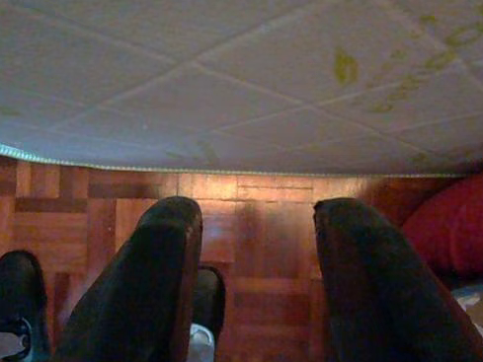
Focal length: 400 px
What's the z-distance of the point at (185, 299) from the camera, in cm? 7.3
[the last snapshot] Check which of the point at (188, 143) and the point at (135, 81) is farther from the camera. point at (188, 143)
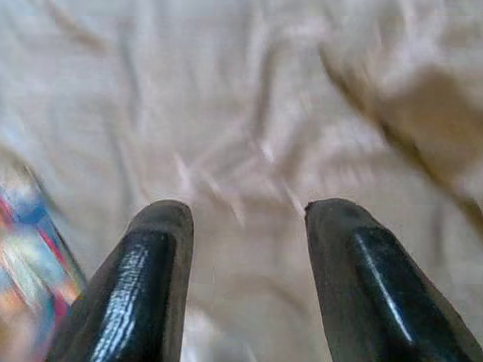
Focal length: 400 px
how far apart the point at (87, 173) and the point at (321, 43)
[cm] 28.9
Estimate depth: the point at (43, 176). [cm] 34.9
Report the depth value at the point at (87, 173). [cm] 35.3
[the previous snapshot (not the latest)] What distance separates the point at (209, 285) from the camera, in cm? 64.0
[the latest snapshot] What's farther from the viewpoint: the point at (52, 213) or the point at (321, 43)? point at (321, 43)
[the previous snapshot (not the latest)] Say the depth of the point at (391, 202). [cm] 64.7
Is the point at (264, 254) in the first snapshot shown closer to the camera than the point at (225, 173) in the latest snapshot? no
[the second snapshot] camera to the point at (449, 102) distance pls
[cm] 31.9
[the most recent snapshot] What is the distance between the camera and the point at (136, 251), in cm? 6.7
